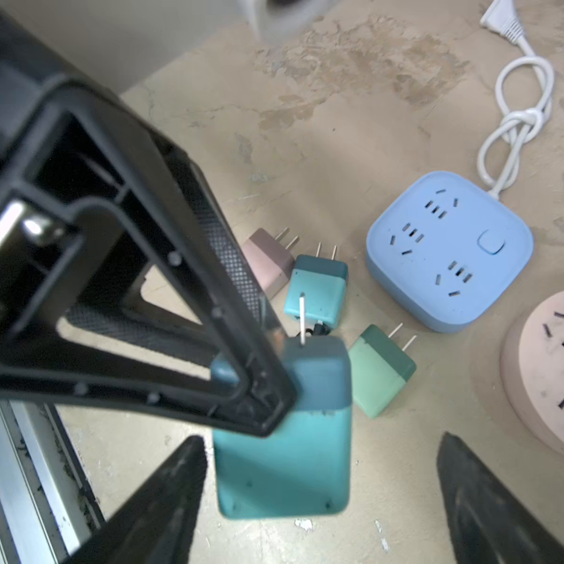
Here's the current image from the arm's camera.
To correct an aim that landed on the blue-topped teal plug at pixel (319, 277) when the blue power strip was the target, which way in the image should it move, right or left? Right.
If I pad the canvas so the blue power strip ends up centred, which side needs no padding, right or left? Left.
